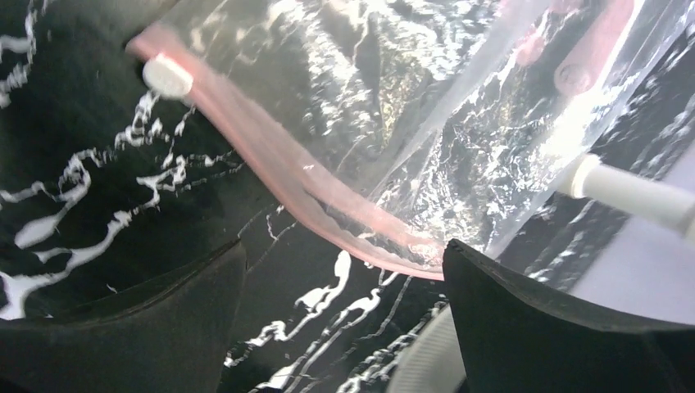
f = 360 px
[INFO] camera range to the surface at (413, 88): 0.202 m
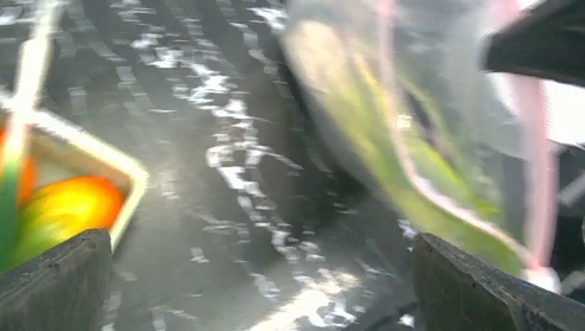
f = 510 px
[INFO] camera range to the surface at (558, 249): 0.577 m
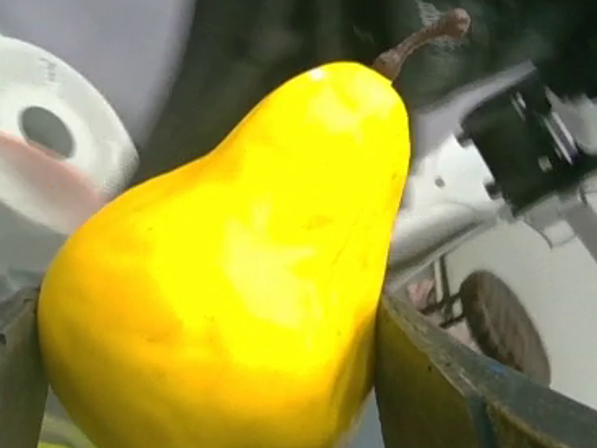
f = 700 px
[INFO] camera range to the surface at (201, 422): 0.115 m
